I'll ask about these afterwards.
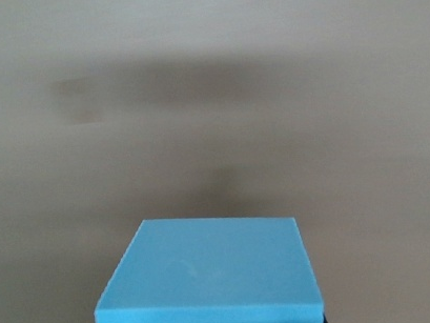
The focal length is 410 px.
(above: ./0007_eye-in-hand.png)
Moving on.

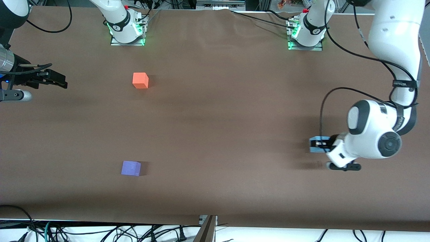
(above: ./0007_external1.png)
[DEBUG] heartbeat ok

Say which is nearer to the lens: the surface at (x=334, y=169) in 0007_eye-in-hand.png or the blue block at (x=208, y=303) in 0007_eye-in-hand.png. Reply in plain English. Of the surface at (x=334, y=169) in 0007_eye-in-hand.png and the blue block at (x=208, y=303) in 0007_eye-in-hand.png, the one in front from the camera's view is the blue block at (x=208, y=303) in 0007_eye-in-hand.png.
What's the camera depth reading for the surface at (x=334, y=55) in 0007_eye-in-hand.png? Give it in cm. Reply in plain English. The distance from the camera to the surface at (x=334, y=55) in 0007_eye-in-hand.png is 25.0 centimetres.
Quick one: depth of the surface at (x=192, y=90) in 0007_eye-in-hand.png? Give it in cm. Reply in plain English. From the lens, the surface at (x=192, y=90) in 0007_eye-in-hand.png is about 25.7 centimetres away.
